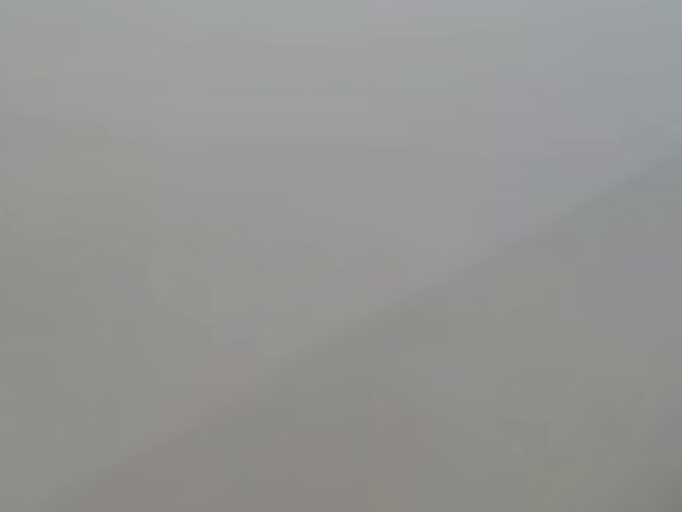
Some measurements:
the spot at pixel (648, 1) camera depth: 363 millimeters
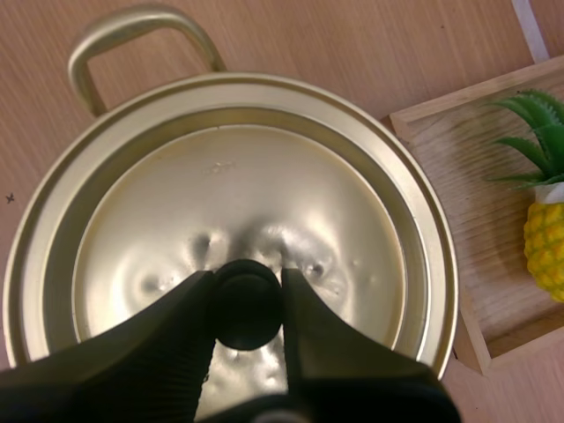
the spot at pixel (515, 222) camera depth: 217 millimeters
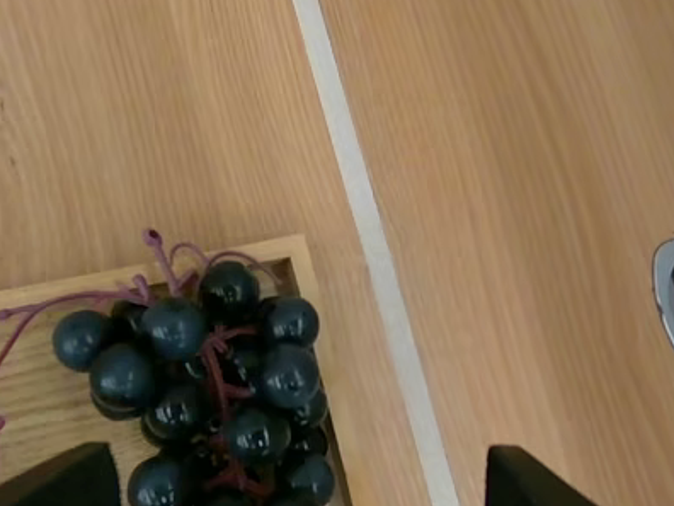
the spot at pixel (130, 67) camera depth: 286 millimeters
